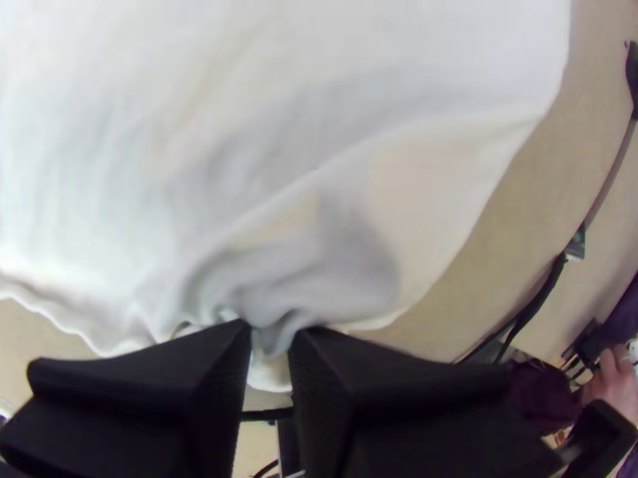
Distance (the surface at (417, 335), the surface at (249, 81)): 16.2 cm.
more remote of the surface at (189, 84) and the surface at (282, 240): The surface at (282, 240).
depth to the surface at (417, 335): 17.4 cm.
